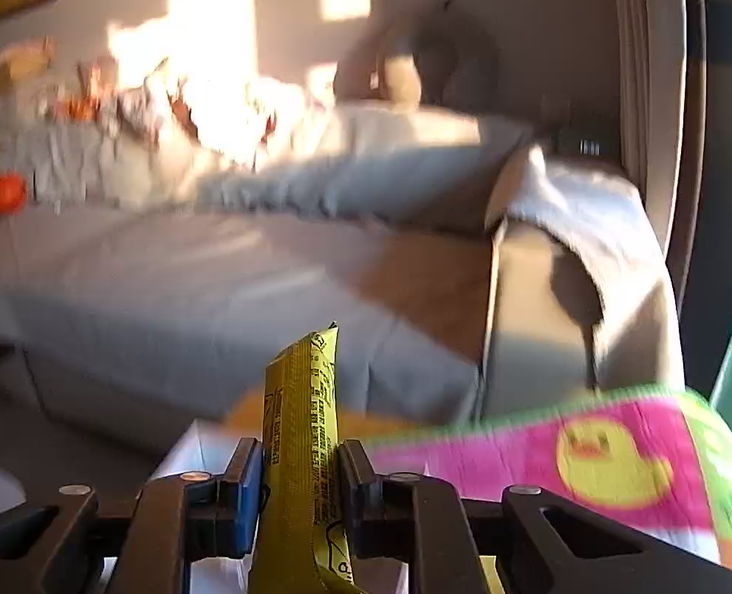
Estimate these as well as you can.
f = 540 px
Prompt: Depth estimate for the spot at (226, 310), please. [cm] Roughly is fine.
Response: About 95 centimetres from the camera.

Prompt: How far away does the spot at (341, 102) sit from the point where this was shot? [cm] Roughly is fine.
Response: Maybe 152 centimetres.

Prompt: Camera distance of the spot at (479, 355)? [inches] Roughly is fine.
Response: Depth: 33 inches.

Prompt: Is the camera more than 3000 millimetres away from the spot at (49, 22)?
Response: no

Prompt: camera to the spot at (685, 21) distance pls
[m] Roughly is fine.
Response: Estimated at 0.79 metres.

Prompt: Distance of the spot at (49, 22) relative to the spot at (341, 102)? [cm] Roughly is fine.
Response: Roughly 126 centimetres.

